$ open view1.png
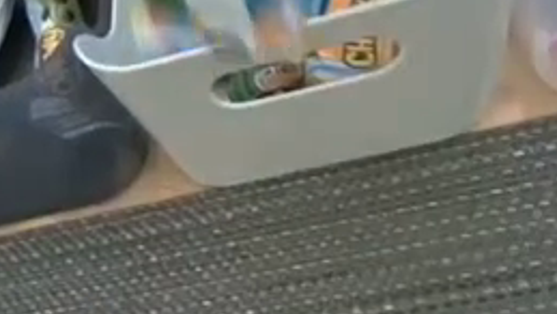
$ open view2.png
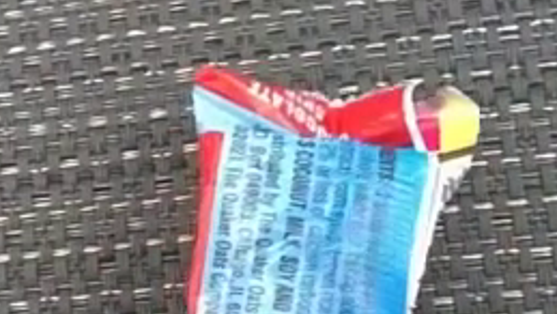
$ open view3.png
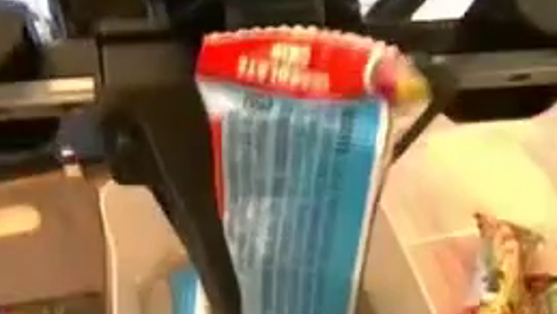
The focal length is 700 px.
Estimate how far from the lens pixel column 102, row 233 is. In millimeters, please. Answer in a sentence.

Along the camera's viewing axis, pixel column 102, row 233 is 388 millimeters out.

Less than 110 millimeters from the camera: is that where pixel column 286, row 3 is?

No

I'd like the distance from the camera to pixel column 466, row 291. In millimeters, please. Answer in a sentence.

The photo places pixel column 466, row 291 at a depth of 394 millimeters.

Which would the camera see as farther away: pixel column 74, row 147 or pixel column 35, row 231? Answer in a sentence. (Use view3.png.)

Checking pixel column 74, row 147 against pixel column 35, row 231, the farther from the camera turns out to be pixel column 35, row 231.

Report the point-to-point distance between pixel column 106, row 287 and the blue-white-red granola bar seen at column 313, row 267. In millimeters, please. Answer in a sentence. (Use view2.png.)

As the crow flies, pixel column 106, row 287 to the blue-white-red granola bar seen at column 313, row 267 is 37 millimeters.

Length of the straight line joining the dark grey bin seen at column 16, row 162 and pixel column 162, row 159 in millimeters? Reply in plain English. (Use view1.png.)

Straight-line distance, the dark grey bin seen at column 16, row 162 to pixel column 162, row 159: 62 millimeters.

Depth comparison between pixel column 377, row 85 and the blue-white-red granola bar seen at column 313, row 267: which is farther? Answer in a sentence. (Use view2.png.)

Between pixel column 377, row 85 and the blue-white-red granola bar seen at column 313, row 267, the greater distance from the camera belongs to pixel column 377, row 85.

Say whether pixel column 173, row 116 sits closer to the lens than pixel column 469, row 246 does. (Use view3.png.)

Yes

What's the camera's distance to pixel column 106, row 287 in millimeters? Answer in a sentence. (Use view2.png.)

The range from the camera to pixel column 106, row 287 is 105 millimeters.

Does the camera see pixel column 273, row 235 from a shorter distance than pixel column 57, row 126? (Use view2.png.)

Yes

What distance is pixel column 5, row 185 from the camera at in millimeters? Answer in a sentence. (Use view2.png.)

As far as I can tell, pixel column 5, row 185 is 108 millimeters from the camera.

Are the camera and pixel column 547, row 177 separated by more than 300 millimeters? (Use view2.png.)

No

